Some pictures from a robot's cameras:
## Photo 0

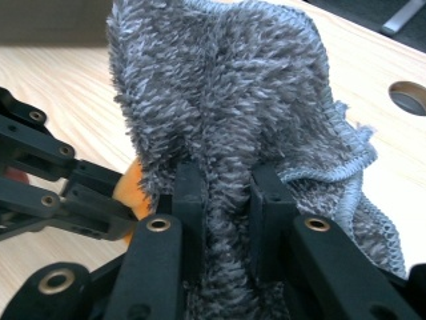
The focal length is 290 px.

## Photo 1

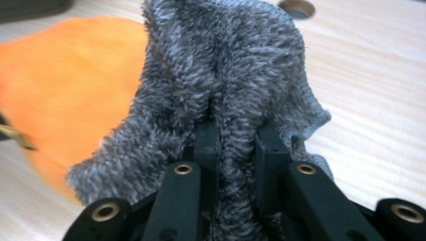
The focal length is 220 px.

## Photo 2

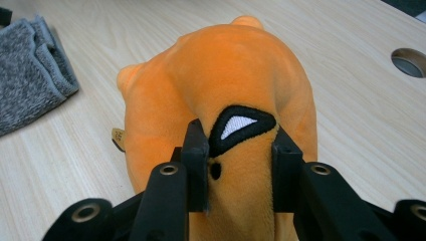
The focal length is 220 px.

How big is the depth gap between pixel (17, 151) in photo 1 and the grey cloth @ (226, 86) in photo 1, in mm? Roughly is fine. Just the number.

104

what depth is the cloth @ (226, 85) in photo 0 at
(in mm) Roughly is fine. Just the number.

89

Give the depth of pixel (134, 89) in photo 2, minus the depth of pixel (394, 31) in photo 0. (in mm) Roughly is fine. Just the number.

-1264

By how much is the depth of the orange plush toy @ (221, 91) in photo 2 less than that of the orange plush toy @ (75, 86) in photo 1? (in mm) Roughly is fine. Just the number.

145

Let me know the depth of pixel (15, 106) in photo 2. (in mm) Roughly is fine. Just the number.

225

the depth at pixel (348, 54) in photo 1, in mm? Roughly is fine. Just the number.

245

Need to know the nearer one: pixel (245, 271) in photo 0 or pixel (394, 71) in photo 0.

pixel (245, 271) in photo 0

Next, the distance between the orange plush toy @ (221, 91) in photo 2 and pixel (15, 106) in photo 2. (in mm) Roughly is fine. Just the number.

250

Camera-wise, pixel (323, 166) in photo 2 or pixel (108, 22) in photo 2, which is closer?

pixel (323, 166) in photo 2

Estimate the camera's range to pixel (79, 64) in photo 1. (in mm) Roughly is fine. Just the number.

249

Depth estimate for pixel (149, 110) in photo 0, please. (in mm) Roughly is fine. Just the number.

90

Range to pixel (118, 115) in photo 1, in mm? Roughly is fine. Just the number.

209

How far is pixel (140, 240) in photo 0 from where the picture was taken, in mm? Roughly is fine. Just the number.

63

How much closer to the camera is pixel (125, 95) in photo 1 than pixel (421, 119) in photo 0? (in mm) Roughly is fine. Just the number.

77

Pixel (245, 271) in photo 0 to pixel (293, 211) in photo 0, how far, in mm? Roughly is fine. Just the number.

24

